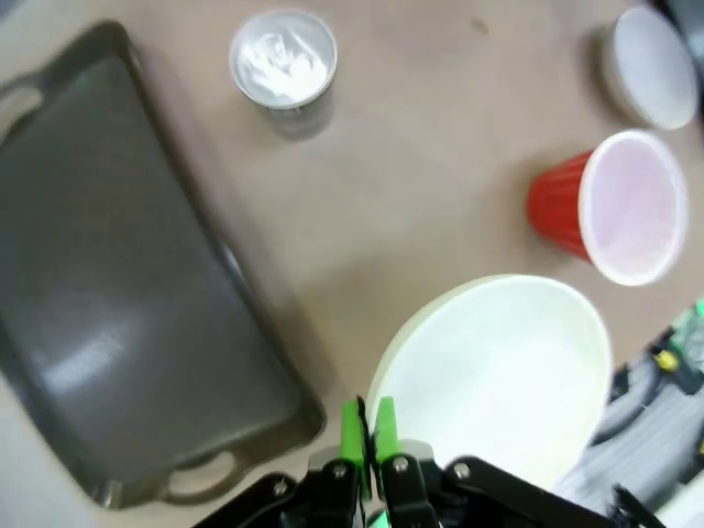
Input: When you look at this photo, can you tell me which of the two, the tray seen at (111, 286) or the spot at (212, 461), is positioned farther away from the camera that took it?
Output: That's the spot at (212, 461).
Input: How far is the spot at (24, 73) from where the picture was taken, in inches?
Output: Roughly 9.0 in from the viewpoint.
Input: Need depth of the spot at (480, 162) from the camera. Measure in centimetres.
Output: The depth is 31.2 cm.
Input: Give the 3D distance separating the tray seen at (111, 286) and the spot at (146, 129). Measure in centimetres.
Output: 12.8 cm or so.
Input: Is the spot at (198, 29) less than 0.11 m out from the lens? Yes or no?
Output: no
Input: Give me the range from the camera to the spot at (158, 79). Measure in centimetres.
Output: About 25.9 cm.
